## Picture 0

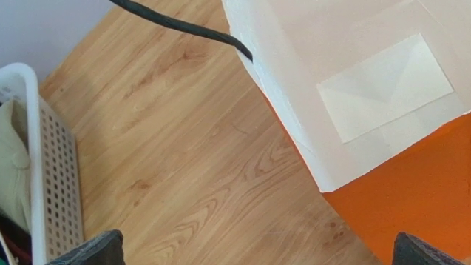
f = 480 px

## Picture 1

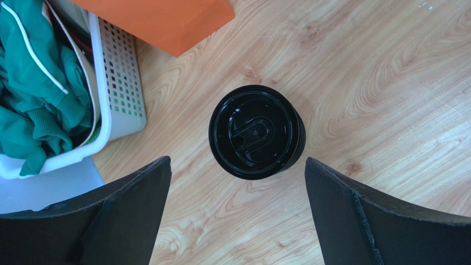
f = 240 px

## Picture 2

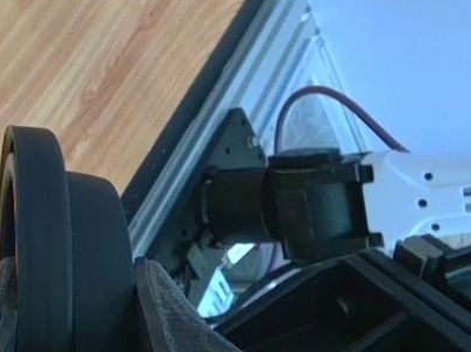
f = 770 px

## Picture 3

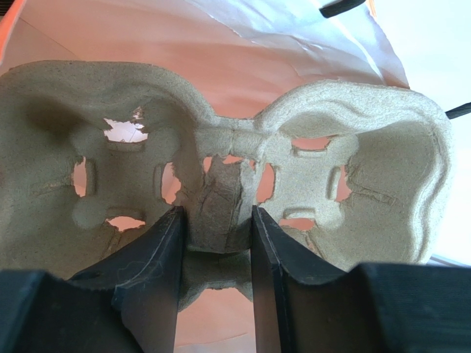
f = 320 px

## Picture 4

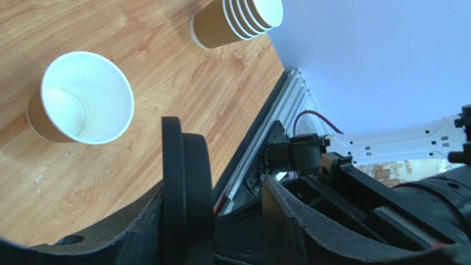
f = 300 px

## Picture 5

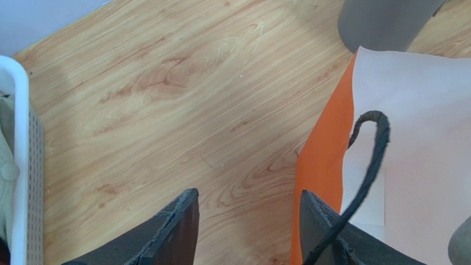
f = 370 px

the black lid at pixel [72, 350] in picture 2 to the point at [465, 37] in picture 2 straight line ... 80.5 centimetres
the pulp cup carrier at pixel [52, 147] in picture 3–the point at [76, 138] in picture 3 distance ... 1.1 centimetres
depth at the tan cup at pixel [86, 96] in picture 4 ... 33.5 centimetres
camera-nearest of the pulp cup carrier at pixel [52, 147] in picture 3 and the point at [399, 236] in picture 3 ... the pulp cup carrier at pixel [52, 147] in picture 3
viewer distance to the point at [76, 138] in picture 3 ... 14.2 centimetres
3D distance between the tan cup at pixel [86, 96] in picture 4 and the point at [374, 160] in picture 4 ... 44.2 centimetres
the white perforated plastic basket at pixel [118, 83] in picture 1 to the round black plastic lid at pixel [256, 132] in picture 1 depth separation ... 8.3 centimetres
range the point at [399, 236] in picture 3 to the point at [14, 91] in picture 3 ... 17.6 centimetres
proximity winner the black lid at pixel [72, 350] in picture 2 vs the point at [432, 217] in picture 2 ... the black lid at pixel [72, 350] in picture 2
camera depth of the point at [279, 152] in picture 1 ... 22.9 centimetres
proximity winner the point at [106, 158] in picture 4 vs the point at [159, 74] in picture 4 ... the point at [106, 158] in picture 4
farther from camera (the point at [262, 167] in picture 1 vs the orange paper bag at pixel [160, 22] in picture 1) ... the orange paper bag at pixel [160, 22] in picture 1
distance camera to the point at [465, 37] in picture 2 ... 85.9 centimetres
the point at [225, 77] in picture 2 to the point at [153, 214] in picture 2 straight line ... 17.7 centimetres
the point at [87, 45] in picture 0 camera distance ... 65.5 centimetres
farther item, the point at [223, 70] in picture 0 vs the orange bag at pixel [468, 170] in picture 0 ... the point at [223, 70] in picture 0
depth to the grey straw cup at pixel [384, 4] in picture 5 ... 39.7 centimetres
